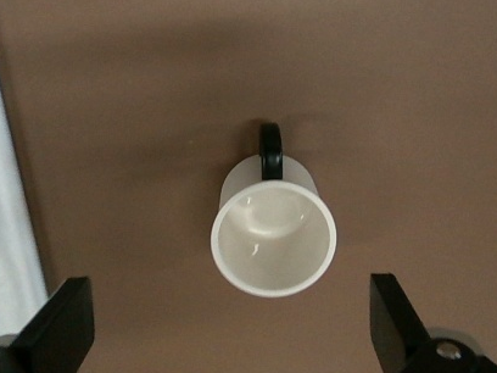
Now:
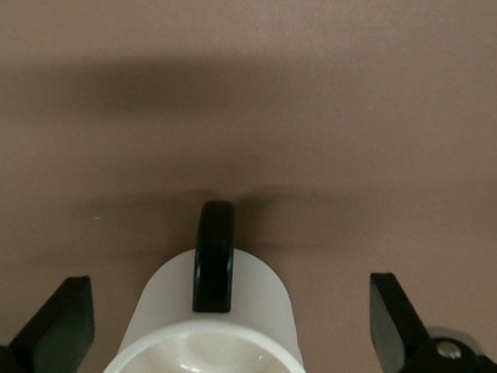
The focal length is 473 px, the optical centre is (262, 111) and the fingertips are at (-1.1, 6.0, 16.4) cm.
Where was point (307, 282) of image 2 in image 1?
[331, 176]
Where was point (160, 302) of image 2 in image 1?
[237, 182]
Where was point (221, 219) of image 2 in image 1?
[273, 131]
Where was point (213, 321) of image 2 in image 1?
[275, 184]
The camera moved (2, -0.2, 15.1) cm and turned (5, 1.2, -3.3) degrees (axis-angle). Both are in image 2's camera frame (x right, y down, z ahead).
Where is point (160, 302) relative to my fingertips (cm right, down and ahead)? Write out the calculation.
Same point in image 1: (237, 182)
Lens distortion: small
Without the rotation = (237, 182) rotated by (-5, -1.2, 3.3) degrees = (221, 223)
Disparity in y = 223 − 302 = -79 px
Pixels from centre = 223 − 111 = 112 px
Depth = (focal length × move down − pixels from centre × move ahead) ÷ disparity = (473 × (-0.2) − 112 × 15.1) ÷ (-79) = (-94.6 − 1691.2) ÷ (-79) = -1785.8 ÷ (-79) = 22.6 cm
Right of the camera = (x − centre x) × depth ÷ focal length = (160 − 262) × 22.6 ÷ 473 = -4.9 cm
Down from the camera = (y − centre y) × depth ÷ focal length = (302 − 111) × 22.6 ÷ 473 = 9.1 cm
From the fingertips = (right, down, depth) − fingertips = (-4.9, 9.1, 22.6) − (-1.1, 6.0, 16.4) = (-3.8, 3.1, 6.2) cm
Between the fingers? no
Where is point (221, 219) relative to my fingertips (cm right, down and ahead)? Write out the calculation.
Same point in image 1: (273, 131)
Lens distortion: small
Without the rotation = (273, 131) rotated by (-5, -1.2, 3.3) degrees = (261, 173)
Disparity in y = 173 − 219 = -46 px
Pixels from centre = 173 − 111 = 62 px
Depth = (focal length × move down − pixels from centre × move ahead) ÷ disparity = (473 × (-0.2) − 62 × 15.1) ÷ (-46) = (-94.6 − 936.2) ÷ (-46) = -1030.8 ÷ (-46) = 22.4 cm
Right of the camera = (x − centre x) × depth ÷ focal length = (221 − 262) × 22.4 ÷ 473 = -1.9 cm
Down from the camera = (y − centre y) × depth ÷ focal length = (219 − 111) × 22.4 ÷ 473 = 5.1 cm
From the fingertips = (right, down, depth) − fingertips = (-1.9, 5.1, 22.4) − (-1.1, 6.0, 16.4) = (-0.8, -0.9, 6.0) cm
Between the fingers? no
